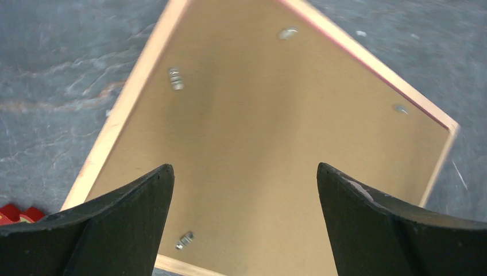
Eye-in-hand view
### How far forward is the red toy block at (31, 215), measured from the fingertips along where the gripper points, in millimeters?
Roughly 11 mm.

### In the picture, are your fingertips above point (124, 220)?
Yes.

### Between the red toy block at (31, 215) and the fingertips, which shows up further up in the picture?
In the picture, the fingertips appear further up.

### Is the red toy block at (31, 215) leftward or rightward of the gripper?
That's left.

